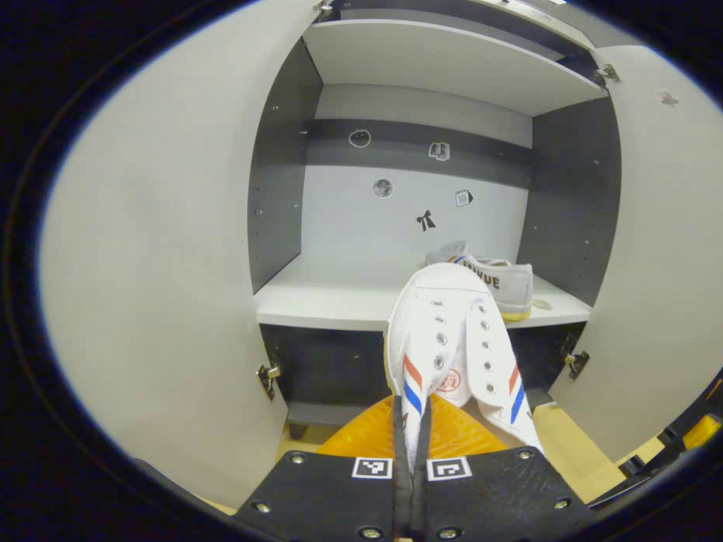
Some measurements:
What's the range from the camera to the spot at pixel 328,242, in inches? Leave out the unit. 21.5
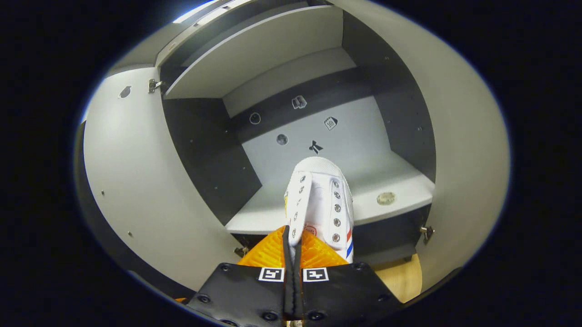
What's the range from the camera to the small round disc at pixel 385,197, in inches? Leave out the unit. 8.4
